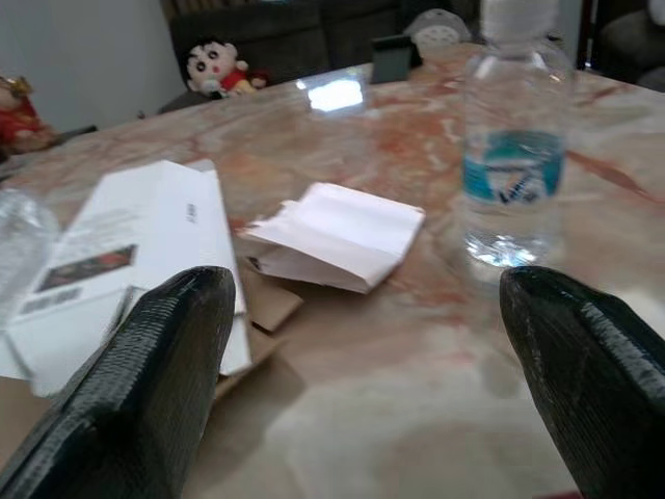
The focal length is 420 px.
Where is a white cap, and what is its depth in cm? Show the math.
Pixel: (509, 20)
Edges: (481, 21), (555, 21)
Apparent span = 555 - 481 = 74 px
Physical span ~ 3.1 cm
Depth = focal length * physical span / apparent span = 420 * 3.1 / 74 = 17.6 cm
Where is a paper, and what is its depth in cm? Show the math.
Pixel: (343, 238)
Edges: (256, 221), (407, 250)
Apparent span = sqrt((407 - 256)**2 + (250 - 221)**2) = 154 px
Physical span ~ 10.4 cm
Depth = focal length * physical span / apparent span = 420 * 10.4 / 154 = 28.4 cm
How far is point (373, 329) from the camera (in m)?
0.225
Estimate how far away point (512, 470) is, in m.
0.151
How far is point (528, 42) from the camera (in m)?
0.186
